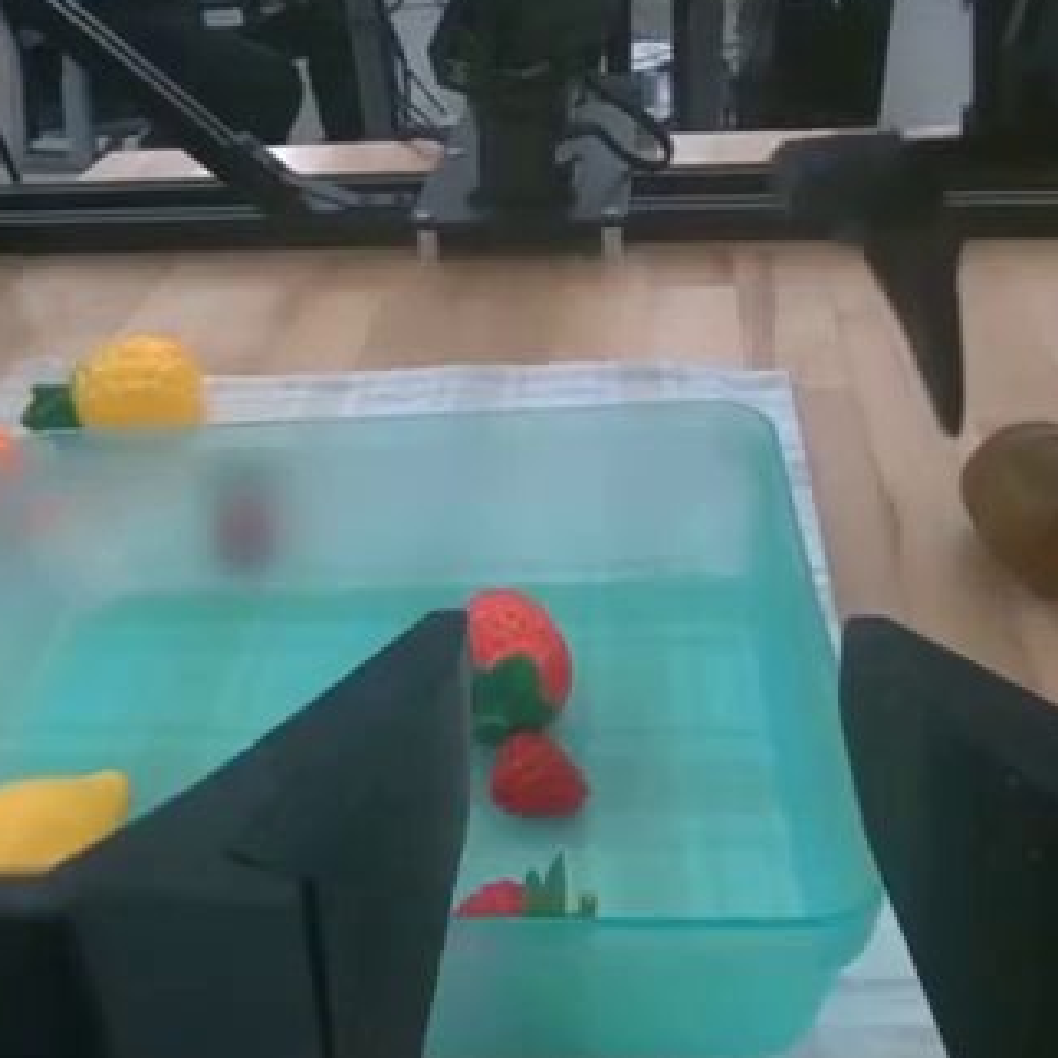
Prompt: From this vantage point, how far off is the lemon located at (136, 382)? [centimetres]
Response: 44.0 cm

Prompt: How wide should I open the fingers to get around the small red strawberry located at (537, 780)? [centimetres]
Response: 2.4 cm

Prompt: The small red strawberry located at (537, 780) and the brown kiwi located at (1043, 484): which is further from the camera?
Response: the brown kiwi

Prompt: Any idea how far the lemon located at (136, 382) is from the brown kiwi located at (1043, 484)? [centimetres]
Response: 34.8 cm

